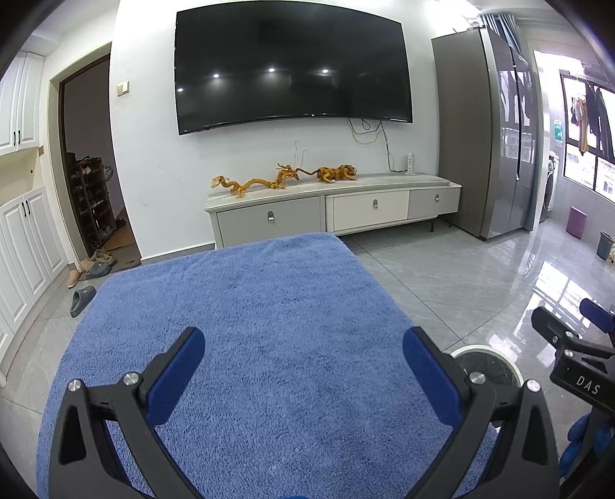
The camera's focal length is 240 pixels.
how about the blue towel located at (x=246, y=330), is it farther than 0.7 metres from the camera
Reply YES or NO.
NO.
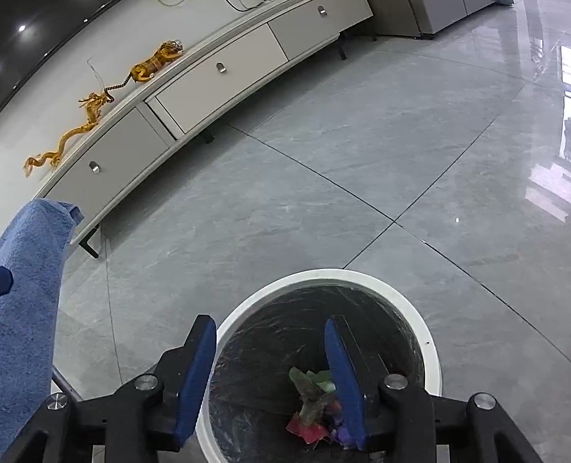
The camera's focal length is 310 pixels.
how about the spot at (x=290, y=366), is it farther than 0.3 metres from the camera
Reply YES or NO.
YES.
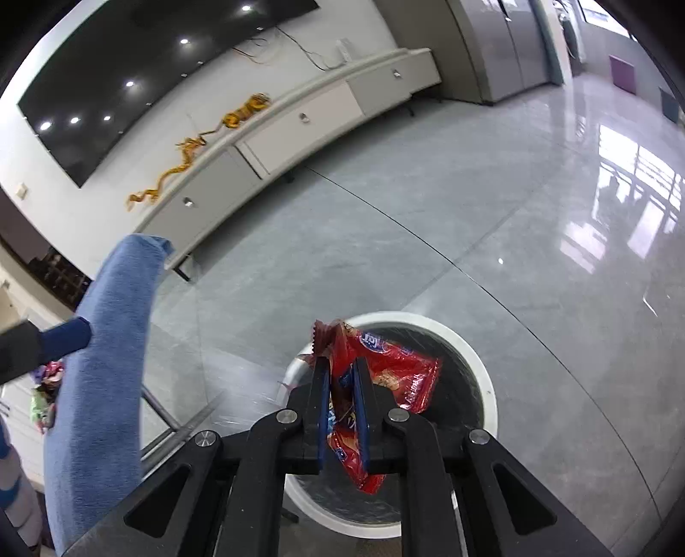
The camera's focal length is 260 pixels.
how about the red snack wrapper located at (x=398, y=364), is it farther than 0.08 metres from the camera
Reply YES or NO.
YES.
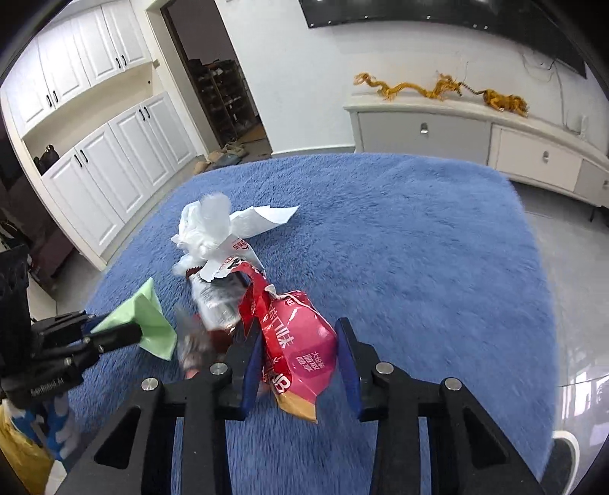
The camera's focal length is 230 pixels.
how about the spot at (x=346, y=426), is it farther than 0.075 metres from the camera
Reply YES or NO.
YES.
